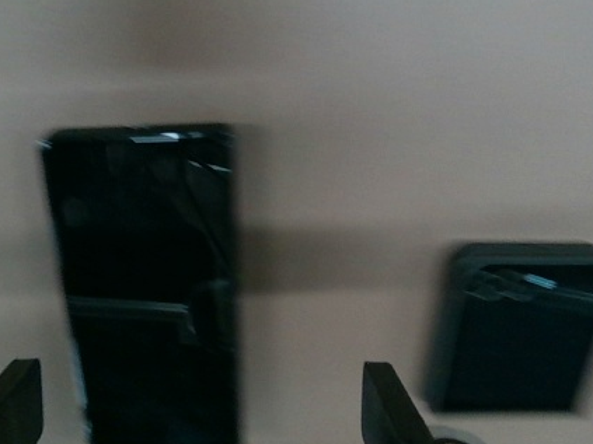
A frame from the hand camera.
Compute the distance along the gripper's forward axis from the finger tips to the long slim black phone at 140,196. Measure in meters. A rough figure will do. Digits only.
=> 0.04
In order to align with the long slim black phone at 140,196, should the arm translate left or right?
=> left
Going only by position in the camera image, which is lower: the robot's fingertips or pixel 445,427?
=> pixel 445,427
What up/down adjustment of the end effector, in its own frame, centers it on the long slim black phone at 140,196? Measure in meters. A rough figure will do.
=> up by 0.05
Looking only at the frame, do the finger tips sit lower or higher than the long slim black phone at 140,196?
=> lower
